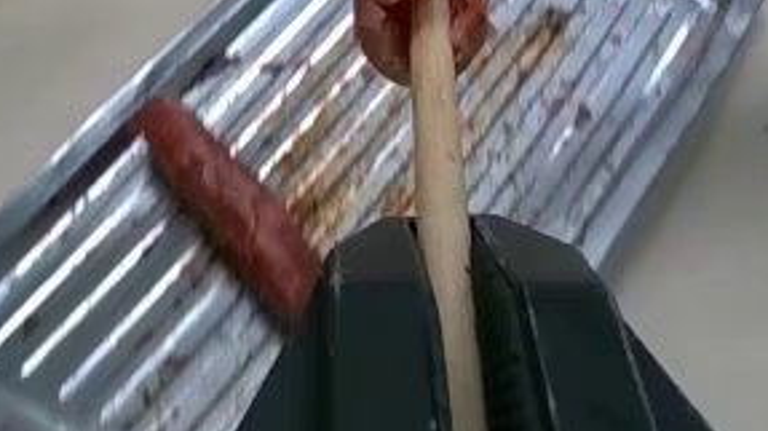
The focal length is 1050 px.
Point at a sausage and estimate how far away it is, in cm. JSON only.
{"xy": [250, 226], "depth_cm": 23.6}
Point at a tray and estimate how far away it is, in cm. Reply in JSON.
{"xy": [84, 357], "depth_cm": 21.9}
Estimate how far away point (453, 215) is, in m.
0.095
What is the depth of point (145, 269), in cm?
23.5
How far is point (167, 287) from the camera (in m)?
0.230
